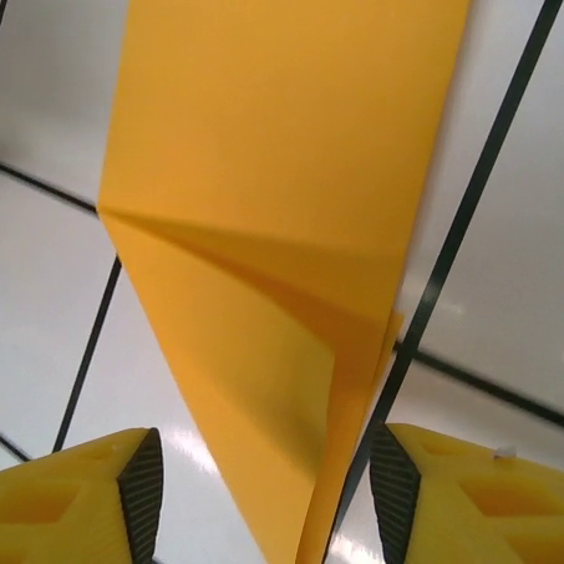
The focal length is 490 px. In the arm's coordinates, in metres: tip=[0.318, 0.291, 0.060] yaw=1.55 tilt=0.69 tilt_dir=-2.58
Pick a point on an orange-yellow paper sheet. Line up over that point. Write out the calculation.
Orange-yellow paper sheet: at (279, 97)
Going straight down, the gripper lands at: (337, 409)
Offset right in the picture ≈ -0.013 m
Offset up in the picture ≈ 0.090 m
Picture right, in the arm's axes = (cos(yaw), sin(yaw)) = (cos(1.55), sin(1.55)) = (0.021, 1.000)
Picture up, in the arm's axes = (-sin(yaw), cos(yaw)) = (-1.000, 0.021)
Move = offset right × picture right + offset up × picture up = -0.013 × (0.021, 1.000) + 0.090 × (-1.000, 0.021) = (-0.090, -0.011) m
New position = tip + move = (0.318, 0.291) + (-0.090, -0.011) = (0.228, 0.280) m
Length of the move = √((-0.090)² + (-0.011)²) = 0.091 m
Lined up already (within 0.02 m)? 0.091 ≥ 0.02, so no
